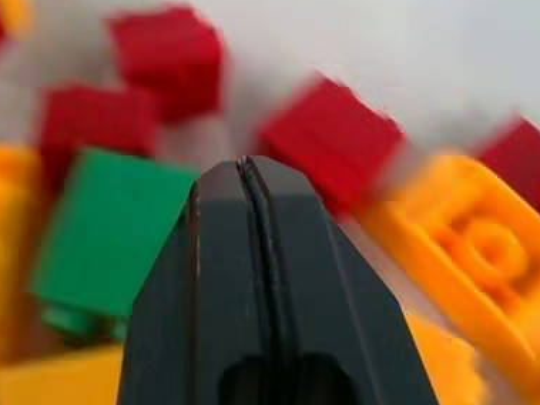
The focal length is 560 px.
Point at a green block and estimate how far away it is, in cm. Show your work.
Location: (120, 204)
Edge pixels: (67, 329), (140, 159)
Apparent span = √((140 - 67)² + (329 - 159)²) = 185 px
Actual span ≈ 3.9 cm
Depth = focal length · actual span / apparent span = 560 · 3.9 / 185 = 11.8 cm
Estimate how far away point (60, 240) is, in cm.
11.8
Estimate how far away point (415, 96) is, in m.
0.18
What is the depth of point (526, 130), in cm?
15.6
